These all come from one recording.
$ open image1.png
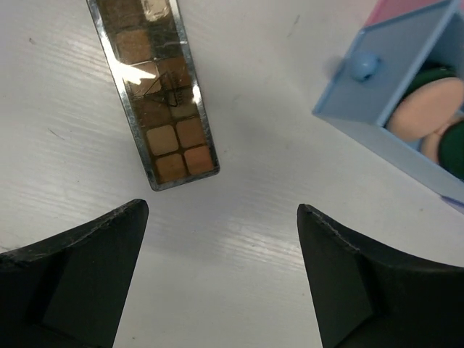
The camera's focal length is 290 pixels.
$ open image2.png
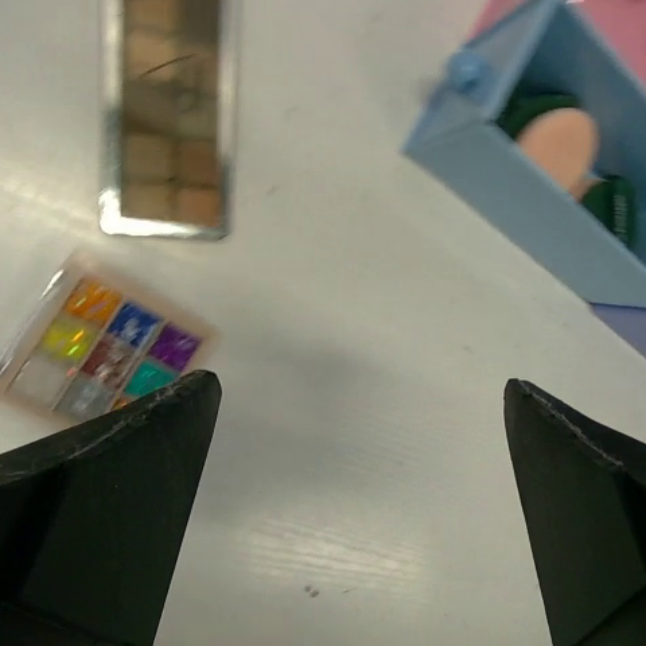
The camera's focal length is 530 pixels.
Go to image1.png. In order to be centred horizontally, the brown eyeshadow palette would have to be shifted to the right.
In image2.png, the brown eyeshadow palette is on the left.
